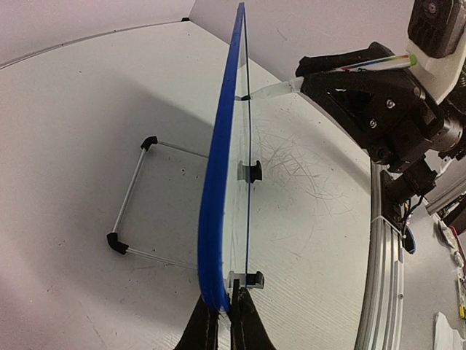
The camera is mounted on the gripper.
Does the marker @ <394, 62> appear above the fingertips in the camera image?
Yes.

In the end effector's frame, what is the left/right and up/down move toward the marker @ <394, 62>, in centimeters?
It's 12.0 cm to the right and 9.7 cm up in the gripper's frame.

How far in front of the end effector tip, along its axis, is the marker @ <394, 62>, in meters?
0.097 m ahead.

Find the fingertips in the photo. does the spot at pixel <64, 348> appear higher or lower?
In the photo, the spot at pixel <64, 348> appears lower than the fingertips.

